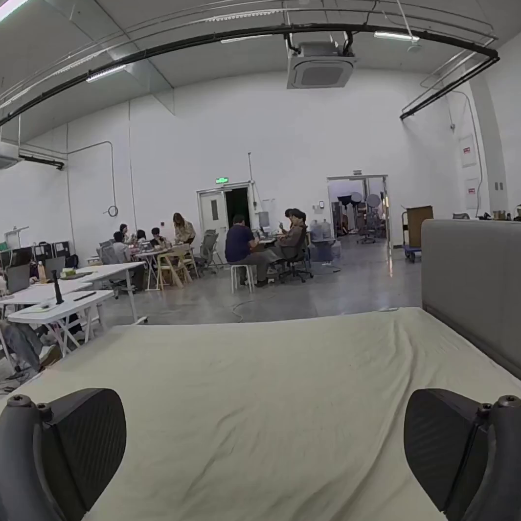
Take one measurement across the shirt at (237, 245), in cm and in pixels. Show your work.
Actual span ≈ 60.4 cm
Opposite edges: (232, 263), (243, 225)
Span in the image = sqrt((243 - 232)^2 + (263 - 225)^2) = 40 px
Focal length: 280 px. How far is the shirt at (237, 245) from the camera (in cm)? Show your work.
Distance = focal length * actual span / span in the image = 280 * 60.4 / 40 = 422.8 cm
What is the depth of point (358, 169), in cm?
689.9
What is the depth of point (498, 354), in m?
0.751
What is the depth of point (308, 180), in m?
7.026
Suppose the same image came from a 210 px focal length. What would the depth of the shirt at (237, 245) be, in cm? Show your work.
Distance = focal length * actual span / span in the image = 210 * 60.4 / 40 = 317.1 cm
